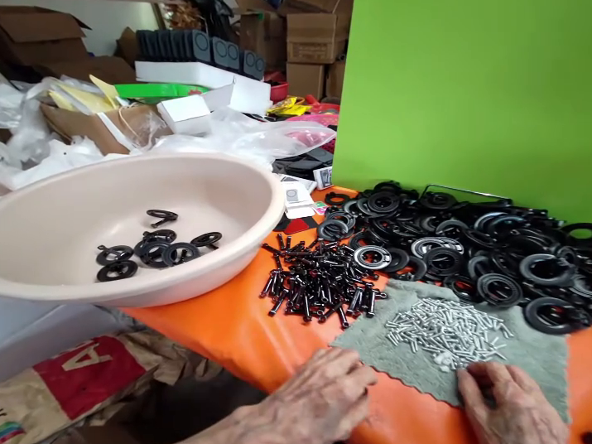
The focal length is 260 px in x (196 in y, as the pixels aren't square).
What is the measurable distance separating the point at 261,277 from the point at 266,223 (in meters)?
0.15

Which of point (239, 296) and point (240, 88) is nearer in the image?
point (239, 296)

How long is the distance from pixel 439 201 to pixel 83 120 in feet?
2.60

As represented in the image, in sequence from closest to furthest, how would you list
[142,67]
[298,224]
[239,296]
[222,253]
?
[222,253] → [239,296] → [298,224] → [142,67]

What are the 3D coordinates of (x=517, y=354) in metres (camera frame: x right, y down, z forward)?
(0.270, 0.215, 0.305)

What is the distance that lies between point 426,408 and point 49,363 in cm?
71.8

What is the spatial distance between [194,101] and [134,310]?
0.57 meters

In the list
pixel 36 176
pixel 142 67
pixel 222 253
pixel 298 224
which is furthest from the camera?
pixel 142 67

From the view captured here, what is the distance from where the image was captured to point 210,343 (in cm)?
31.5

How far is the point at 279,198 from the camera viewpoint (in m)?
0.37

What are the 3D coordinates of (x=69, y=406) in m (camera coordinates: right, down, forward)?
(-0.446, 0.482, 0.459)

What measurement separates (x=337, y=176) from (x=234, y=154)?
24.0 cm

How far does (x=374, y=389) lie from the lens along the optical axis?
266mm

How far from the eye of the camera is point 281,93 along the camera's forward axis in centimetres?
109.5

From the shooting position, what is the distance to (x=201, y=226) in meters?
0.57

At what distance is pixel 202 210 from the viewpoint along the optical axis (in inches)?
22.12

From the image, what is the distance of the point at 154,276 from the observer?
247mm

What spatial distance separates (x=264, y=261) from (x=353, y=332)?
204mm

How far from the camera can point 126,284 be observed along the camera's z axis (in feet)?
0.78

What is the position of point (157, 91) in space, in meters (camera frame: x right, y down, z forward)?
(-0.356, -0.439, 0.691)

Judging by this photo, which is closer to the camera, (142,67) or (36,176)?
(36,176)

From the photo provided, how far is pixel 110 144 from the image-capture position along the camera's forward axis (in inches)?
24.84

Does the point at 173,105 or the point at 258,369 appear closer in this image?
the point at 258,369
